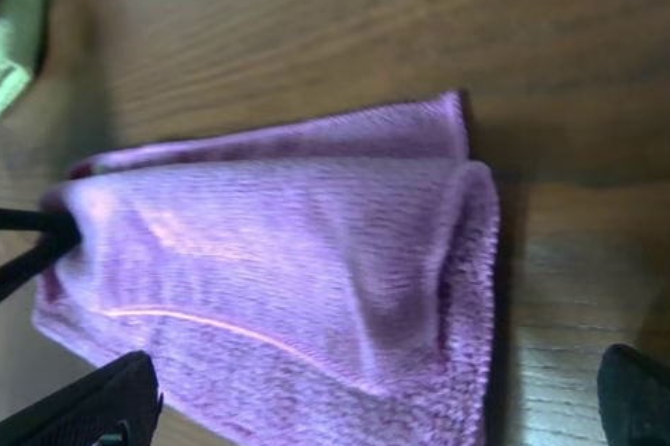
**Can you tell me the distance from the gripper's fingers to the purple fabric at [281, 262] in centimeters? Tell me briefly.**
About 7.0 centimetres straight-line.

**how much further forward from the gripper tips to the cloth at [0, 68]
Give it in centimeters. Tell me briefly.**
29.4 centimetres from the fingertips.

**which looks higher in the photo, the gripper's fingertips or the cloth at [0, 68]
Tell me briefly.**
In the photo, the cloth at [0, 68] appears higher than the gripper's fingertips.

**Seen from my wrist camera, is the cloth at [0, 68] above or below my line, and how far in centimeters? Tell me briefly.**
3.2 centimetres up relative to the gripper axis.

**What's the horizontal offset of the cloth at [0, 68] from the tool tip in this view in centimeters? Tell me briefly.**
About 28.9 centimetres left, I think.

